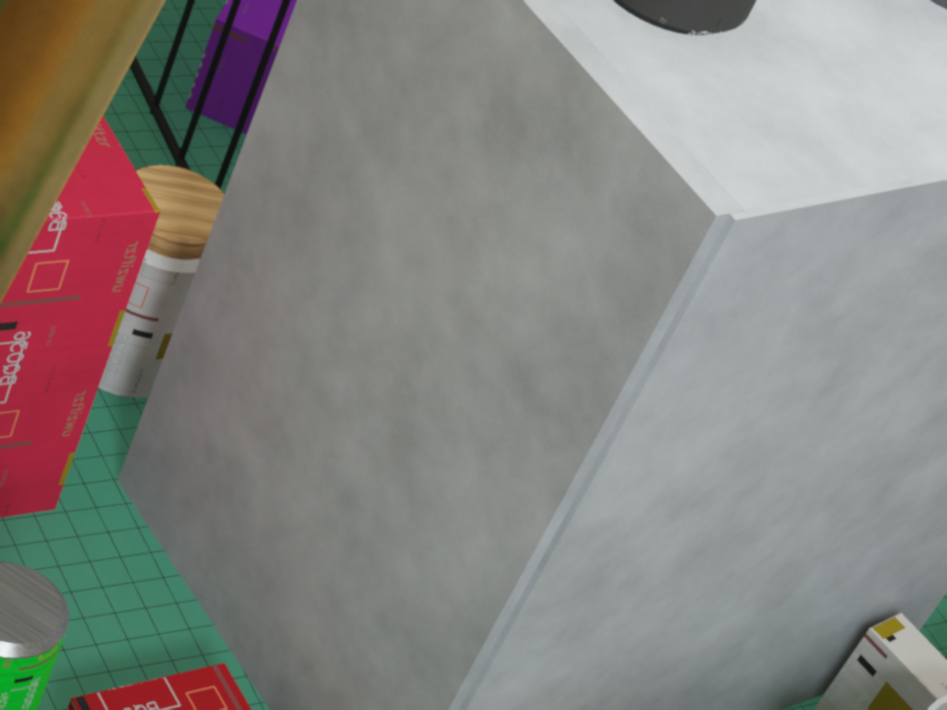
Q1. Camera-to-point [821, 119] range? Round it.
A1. Approximately 100cm.

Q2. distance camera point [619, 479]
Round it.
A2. Close to 103cm.

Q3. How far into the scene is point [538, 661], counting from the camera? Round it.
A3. 112cm or so.

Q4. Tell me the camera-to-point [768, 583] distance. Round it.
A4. Point [768, 583] sits about 121cm away.

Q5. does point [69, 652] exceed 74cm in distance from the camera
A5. Yes

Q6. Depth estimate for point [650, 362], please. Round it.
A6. It's about 98cm away.

